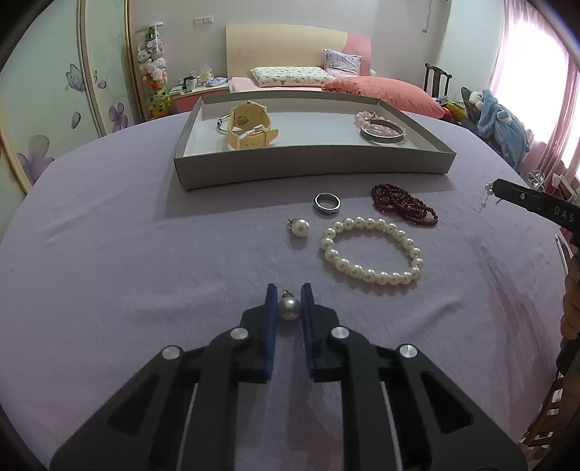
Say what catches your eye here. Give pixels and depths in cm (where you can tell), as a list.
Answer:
- white pearl bracelet (377, 278)
- silver cuff (382, 138): 25.9 cm
- grey pearl earring (289, 309): 11.8 cm
- beige watch (250, 127)
- grey tray (312, 165): 19.6 cm
- pink bead bracelet (366, 118)

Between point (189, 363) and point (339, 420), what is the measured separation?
85 millimetres

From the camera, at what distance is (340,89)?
1189mm

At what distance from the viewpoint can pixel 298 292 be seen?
0.133m

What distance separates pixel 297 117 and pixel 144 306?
0.313 m

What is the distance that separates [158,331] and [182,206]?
0.107 metres

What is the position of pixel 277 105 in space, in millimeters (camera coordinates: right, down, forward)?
(-18, -212, 318)

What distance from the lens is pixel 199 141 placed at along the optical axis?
0.807 ft

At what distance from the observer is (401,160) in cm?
20.9

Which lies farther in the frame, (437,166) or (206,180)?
(437,166)

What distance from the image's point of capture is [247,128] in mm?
263

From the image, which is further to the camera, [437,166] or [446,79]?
[446,79]

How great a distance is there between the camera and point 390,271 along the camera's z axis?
0.477 ft

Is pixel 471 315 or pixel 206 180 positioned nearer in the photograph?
pixel 471 315

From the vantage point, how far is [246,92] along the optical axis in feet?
0.980

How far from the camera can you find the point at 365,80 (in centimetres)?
105.6

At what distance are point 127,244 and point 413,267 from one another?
0.725 feet

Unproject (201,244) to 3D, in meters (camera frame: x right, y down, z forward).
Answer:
(-0.063, 0.006, 0.151)
